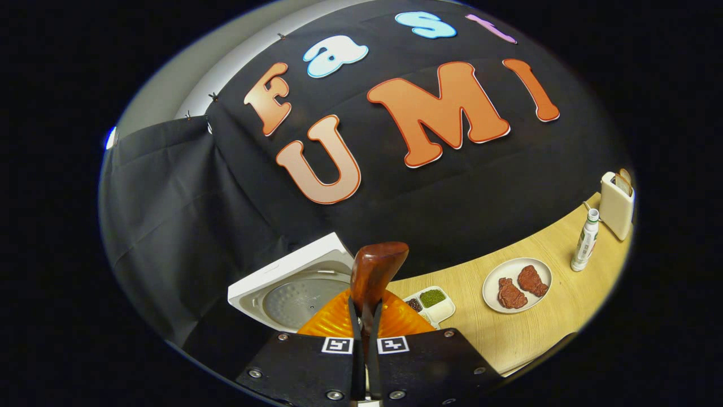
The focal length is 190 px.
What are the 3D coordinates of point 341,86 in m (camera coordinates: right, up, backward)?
(-0.073, 0.453, -0.466)

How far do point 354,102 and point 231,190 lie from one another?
28.09 inches

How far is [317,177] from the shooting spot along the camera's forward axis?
64.6 cm

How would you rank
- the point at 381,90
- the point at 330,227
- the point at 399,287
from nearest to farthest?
the point at 381,90, the point at 399,287, the point at 330,227

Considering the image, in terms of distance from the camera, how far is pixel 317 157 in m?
0.61

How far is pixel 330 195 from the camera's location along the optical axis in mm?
663

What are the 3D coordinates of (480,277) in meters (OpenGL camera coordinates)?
(0.368, -0.248, -0.438)

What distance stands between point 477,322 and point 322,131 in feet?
2.61

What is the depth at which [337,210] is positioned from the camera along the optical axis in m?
0.69

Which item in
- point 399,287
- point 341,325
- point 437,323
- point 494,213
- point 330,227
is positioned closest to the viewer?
point 341,325

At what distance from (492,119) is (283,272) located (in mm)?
658

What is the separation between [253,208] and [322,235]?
390 mm

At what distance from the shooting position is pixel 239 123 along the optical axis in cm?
63.4

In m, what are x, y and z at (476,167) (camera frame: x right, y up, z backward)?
(0.351, 0.142, -0.470)

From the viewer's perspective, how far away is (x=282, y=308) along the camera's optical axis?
0.746 ft

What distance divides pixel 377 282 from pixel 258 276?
201 mm

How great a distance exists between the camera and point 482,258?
510 millimetres

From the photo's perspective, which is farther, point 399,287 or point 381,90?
point 399,287

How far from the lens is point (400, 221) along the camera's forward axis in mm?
629

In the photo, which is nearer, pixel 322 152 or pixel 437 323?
pixel 437 323

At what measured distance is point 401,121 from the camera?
0.47 meters

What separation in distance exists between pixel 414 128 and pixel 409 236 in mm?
421

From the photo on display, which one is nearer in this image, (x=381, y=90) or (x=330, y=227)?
(x=381, y=90)
